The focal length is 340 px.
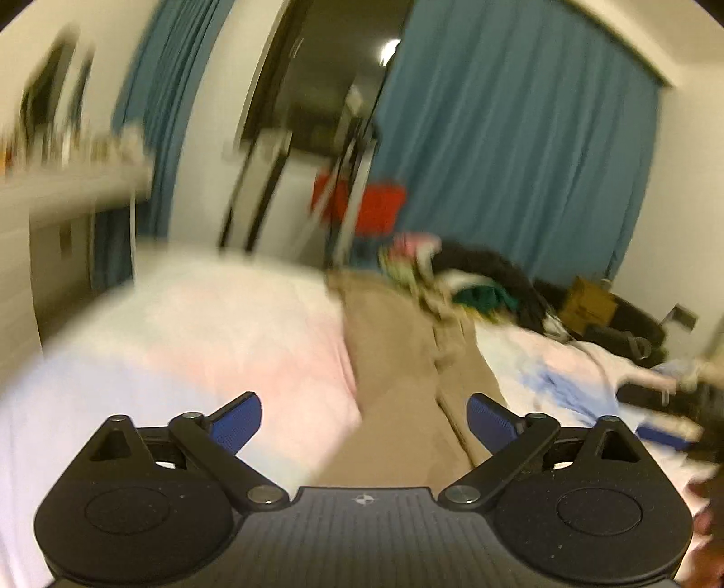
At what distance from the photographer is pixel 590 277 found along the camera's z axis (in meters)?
1.756

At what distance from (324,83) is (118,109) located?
113.4cm

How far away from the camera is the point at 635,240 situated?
159.2 cm

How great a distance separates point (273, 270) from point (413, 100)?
1252 mm

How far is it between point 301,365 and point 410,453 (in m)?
0.171

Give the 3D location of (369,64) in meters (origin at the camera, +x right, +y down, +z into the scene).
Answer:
(0.019, -1.339, 1.421)

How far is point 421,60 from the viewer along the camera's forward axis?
1.253 m

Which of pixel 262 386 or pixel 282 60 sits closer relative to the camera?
pixel 262 386

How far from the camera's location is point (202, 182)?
152.7 centimetres

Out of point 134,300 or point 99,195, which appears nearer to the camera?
point 134,300

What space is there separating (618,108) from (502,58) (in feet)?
2.733

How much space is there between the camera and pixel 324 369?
0.415 metres

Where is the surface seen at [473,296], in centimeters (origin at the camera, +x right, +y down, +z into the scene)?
(42.3, -8.4, 128.1)

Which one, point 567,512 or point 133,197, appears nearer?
point 567,512

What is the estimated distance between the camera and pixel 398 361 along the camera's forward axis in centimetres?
42.4

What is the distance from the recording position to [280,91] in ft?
4.834

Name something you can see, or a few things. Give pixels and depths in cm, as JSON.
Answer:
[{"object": "tan garment", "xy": [398, 362], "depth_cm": 42.2}]

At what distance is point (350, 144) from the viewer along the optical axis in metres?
0.933
